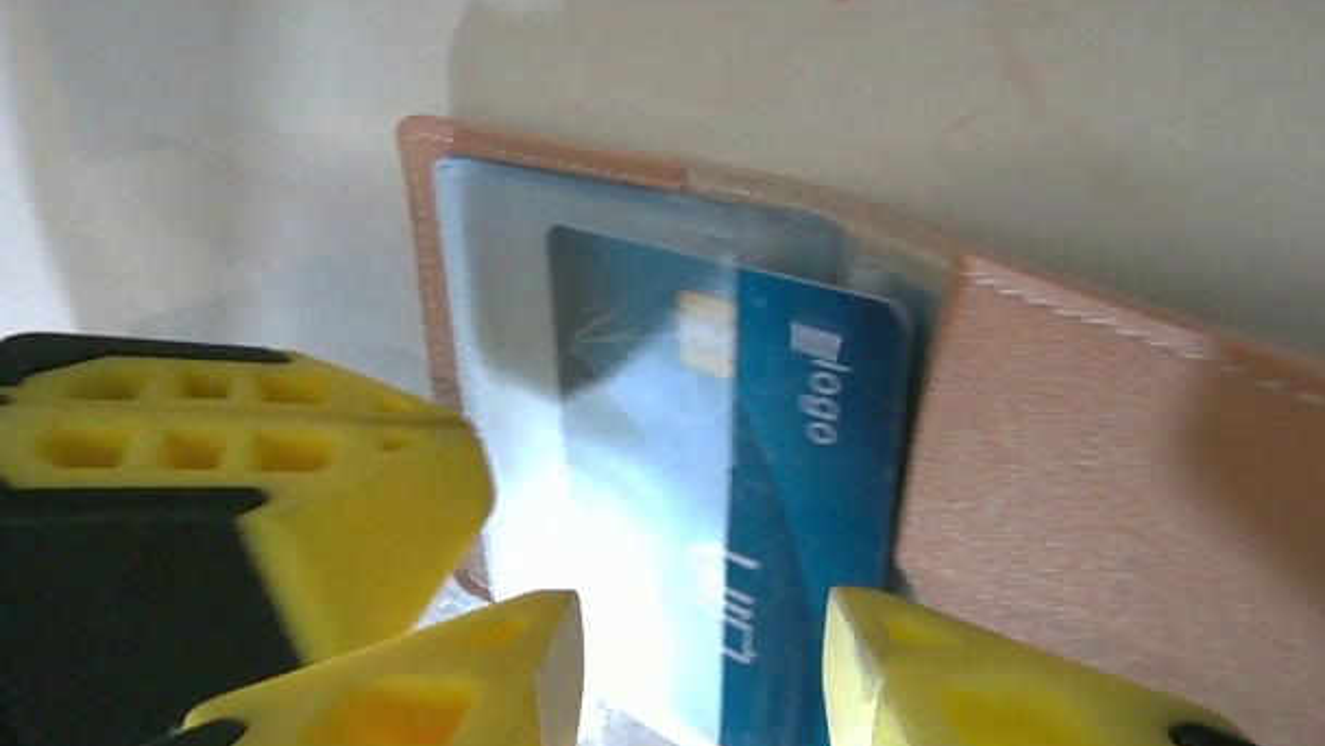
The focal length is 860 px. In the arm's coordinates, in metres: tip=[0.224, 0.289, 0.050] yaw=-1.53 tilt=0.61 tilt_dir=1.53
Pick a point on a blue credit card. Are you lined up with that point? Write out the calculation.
Blue credit card: pixel (737, 391)
Going straight down, the gripper lands at: (813, 519)
Error right in the image ~ -0.011 m
Error up in the image ~ 0.015 m
Image right, in the arm's axes = (cos(yaw), sin(yaw)) = (cos(-1.53), sin(-1.53)) = (0.041, -0.999)
Image up, in the arm's axes = (-sin(yaw), cos(yaw)) = (0.999, 0.041)
Move = error right * image right + error up * image up = -0.011 * (0.041, -0.999) + 0.015 * (0.999, 0.041) = (0.015, 0.012) m
Goal = tip + move = (0.224, 0.289) + (0.015, 0.012) = (0.239, 0.301) m
Distance to move = sqrt(0.015**2 + 0.012**2) = 0.019 m
Lined up (within 0.02 m)? 0.019 < 0.02, so yes
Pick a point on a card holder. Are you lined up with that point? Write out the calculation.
Card holder: pixel (1149, 494)
Going straight down, the gripper lands at: (813, 519)
Error right in the image ~ 0.037 m
Error up in the image ~ 0.019 m
Image right, in the arm's axes = (cos(yaw), sin(yaw)) = (cos(-1.53), sin(-1.53)) = (0.041, -0.999)
Image up, in the arm's axes = (-sin(yaw), cos(yaw)) = (0.999, 0.041)
Move = error right * image right + error up * image up = 0.037 * (0.041, -0.999) + 0.019 * (0.999, 0.041) = (0.020, -0.036) m
Goal = tip + move = (0.224, 0.289) + (0.020, -0.036) = (0.244, 0.253) m
Distance to move = sqrt(0.020**2 + (-0.036)**2) = 0.041 m
Lined up (within 0.02 m)? 0.041 >= 0.02, so no
